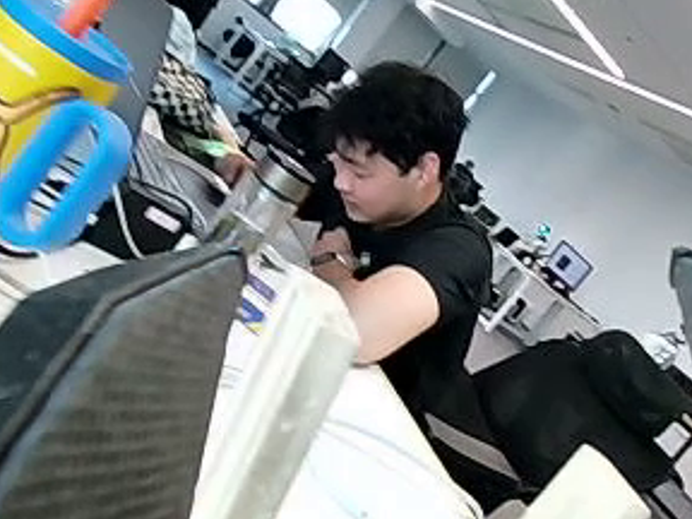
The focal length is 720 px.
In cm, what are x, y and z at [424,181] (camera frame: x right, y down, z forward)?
(12.3, -12.3, 113.1)

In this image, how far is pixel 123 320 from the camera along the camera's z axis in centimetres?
7.4

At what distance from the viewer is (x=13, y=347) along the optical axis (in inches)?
2.70

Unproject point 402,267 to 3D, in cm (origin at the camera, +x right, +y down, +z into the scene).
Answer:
(8.3, 1.2, 105.4)

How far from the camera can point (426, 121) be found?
1.081 meters

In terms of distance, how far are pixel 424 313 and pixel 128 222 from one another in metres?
0.419

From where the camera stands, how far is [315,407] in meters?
0.219

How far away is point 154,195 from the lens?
2.626ft

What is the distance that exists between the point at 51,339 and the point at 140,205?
2.431 feet

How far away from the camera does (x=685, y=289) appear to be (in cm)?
9.1

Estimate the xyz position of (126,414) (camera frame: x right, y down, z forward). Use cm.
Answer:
(-2.0, 1.4, 7.2)

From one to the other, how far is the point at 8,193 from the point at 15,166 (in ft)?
0.055

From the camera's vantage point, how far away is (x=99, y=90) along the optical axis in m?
0.480

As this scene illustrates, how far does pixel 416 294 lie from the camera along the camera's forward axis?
3.328 feet

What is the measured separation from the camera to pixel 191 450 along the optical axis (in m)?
0.089

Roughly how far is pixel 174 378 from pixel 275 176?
28.17 inches

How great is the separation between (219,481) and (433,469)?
2.242 feet
